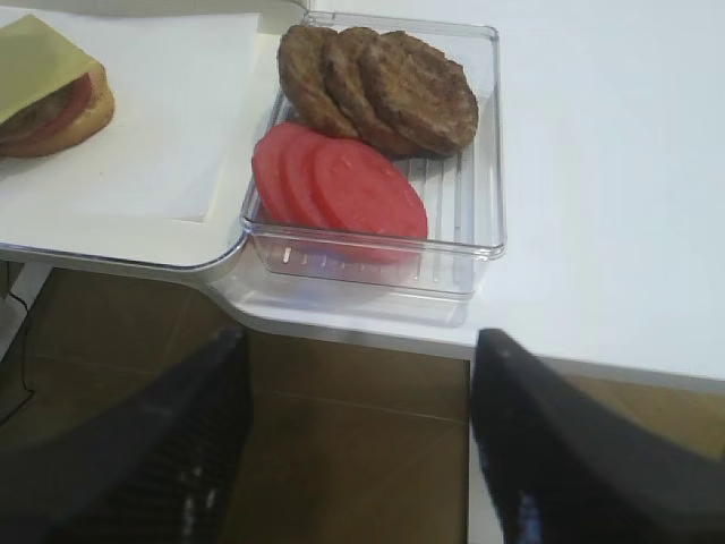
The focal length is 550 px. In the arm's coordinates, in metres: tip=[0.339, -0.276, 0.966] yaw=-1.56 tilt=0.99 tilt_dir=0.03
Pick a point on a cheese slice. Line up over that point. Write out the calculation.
Cheese slice: at (39, 61)
Where the gripper would land: (371, 506)
Error right in the picture ≈ -0.201 m
Error up in the picture ≈ 0.246 m
Picture right, in the arm's axes = (cos(yaw), sin(yaw)) = (cos(-1.56), sin(-1.56)) = (0.011, -1.000)
Picture up, in the arm's axes = (-sin(yaw), cos(yaw)) = (1.000, 0.011)
Move = error right × picture right + error up × picture up = -0.201 × (0.011, -1.000) + 0.246 × (1.000, 0.011) = (0.244, 0.204) m
New position = tip + move = (0.339, -0.276) + (0.244, 0.204) = (0.583, -0.072) m
Distance to move = √(0.244² + 0.204²) = 0.318 m
Already lined up (within 0.02 m)? 0.318 ≥ 0.02, so no
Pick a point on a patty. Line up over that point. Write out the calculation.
Patty: at (303, 42)
Where the gripper would land: (371, 506)
Error right in the picture ≈ -0.037 m
Error up in the picture ≈ 0.243 m
Picture right, in the arm's axes = (cos(yaw), sin(yaw)) = (cos(-1.56), sin(-1.56)) = (0.011, -1.000)
Picture up, in the arm's axes = (-sin(yaw), cos(yaw)) = (1.000, 0.011)
Move = error right × picture right + error up × picture up = -0.037 × (0.011, -1.000) + 0.243 × (1.000, 0.011) = (0.243, 0.040) m
New position = tip + move = (0.339, -0.276) + (0.243, 0.040) = (0.582, -0.236) m
Distance to move = √(0.243² + 0.040²) = 0.246 m
Already lined up (within 0.02 m)? 0.246 ≥ 0.02, so no
